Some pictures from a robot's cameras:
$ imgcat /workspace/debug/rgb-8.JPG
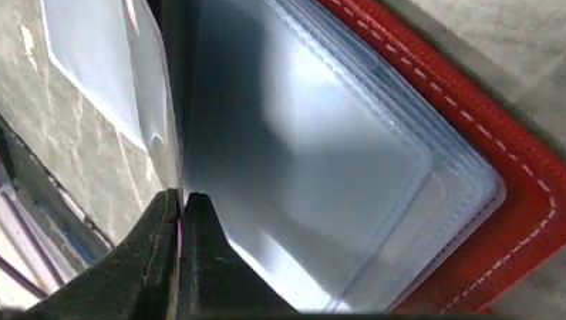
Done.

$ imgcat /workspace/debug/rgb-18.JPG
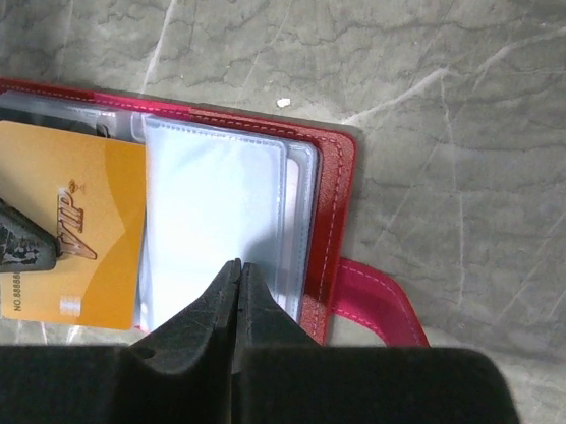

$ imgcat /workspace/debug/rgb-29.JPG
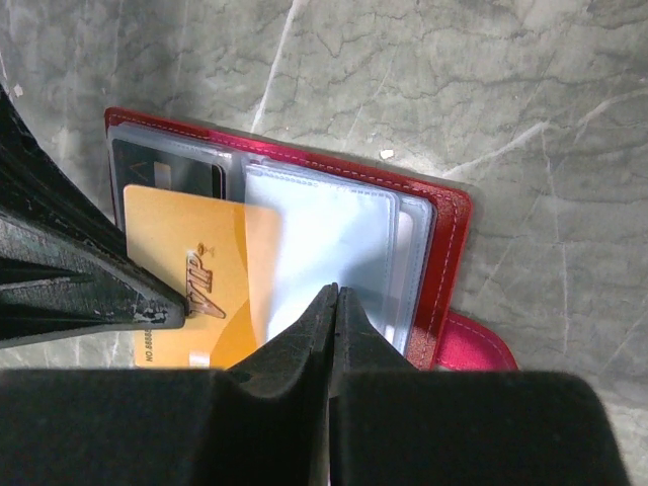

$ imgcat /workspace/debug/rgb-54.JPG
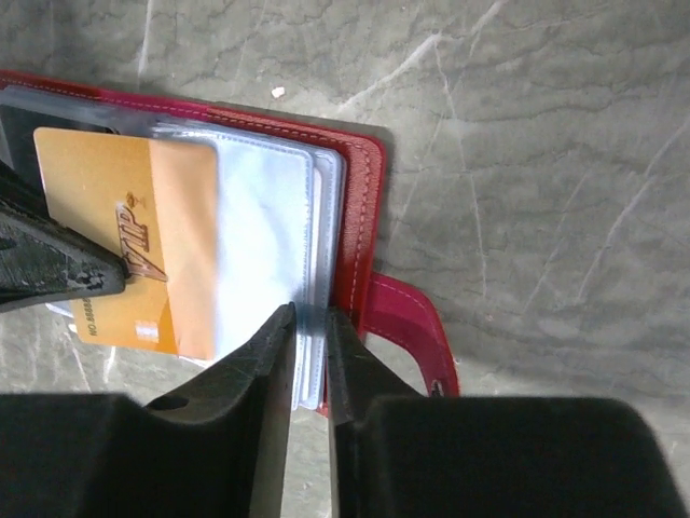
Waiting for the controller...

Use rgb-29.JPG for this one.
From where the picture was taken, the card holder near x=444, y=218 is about 13 cm away.
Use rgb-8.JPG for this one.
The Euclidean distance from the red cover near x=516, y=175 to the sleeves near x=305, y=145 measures 4 cm.
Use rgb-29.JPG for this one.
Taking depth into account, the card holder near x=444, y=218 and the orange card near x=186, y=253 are 9 cm apart.
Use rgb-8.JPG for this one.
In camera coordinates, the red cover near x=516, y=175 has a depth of 9 cm.
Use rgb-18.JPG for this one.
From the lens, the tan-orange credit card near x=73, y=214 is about 16 cm away.
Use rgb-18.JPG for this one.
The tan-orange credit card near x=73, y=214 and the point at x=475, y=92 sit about 14 cm from each other.
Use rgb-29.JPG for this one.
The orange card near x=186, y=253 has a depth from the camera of 17 cm.
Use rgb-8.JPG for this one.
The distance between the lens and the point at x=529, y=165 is 9 cm.
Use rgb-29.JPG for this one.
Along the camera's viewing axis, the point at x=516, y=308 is 13 cm out.
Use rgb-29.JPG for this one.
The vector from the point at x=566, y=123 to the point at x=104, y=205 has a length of 21 cm.
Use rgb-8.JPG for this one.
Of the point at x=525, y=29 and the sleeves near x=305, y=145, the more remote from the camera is the sleeves near x=305, y=145.
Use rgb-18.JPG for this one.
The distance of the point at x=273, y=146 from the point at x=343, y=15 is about 4 cm.
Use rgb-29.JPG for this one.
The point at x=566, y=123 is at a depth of 11 cm.
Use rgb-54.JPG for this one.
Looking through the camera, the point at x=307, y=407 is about 17 cm away.
